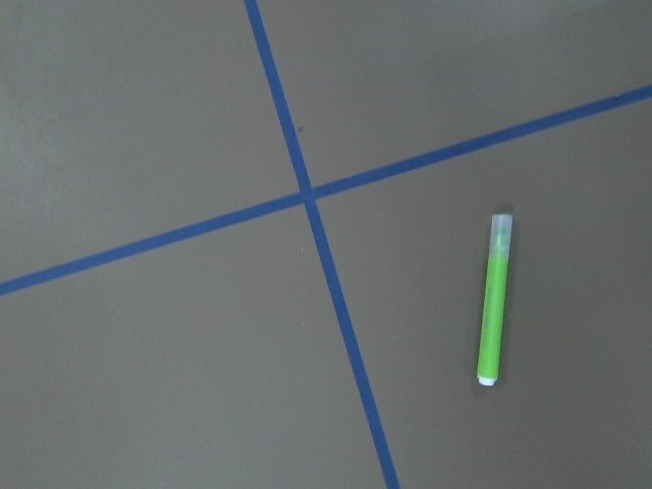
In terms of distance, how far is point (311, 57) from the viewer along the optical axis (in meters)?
0.40

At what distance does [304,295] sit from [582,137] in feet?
0.87

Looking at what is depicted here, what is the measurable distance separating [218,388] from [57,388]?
0.446 ft

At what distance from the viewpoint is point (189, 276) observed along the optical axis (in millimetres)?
395

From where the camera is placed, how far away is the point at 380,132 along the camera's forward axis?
1.301ft

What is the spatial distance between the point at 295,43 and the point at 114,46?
0.16 metres

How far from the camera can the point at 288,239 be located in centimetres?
39.4

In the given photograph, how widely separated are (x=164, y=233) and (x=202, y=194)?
4.6 cm

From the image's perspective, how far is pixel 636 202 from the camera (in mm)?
388

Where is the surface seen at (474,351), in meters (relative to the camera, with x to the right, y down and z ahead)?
(0.121, 0.086, 0.387)

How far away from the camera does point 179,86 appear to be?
0.40 metres

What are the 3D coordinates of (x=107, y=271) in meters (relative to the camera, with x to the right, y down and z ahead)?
(-0.184, 0.021, 0.397)

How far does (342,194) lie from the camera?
0.40 m

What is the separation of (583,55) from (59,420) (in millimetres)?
534

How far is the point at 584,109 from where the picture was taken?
39.3 cm

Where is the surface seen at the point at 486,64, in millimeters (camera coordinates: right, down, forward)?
(135, -153, 397)

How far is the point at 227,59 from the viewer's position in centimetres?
40.3

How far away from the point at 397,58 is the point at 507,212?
0.520 feet
